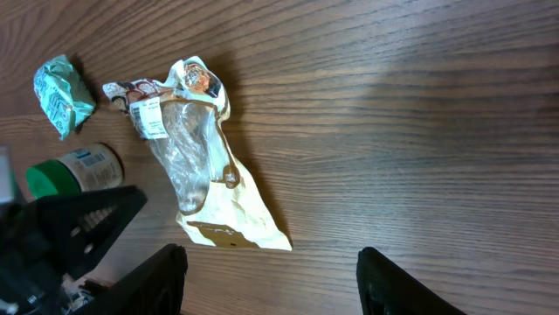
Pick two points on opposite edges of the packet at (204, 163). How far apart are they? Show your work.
True size ≈ 19.8 cm
Opposite edges: (159, 81), (251, 246)
Size in the image = √((251 − 159)² + (246 − 81)²) = 189 px
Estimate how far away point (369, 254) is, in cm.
8.6
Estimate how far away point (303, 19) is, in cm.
21.3
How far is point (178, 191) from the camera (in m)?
0.314
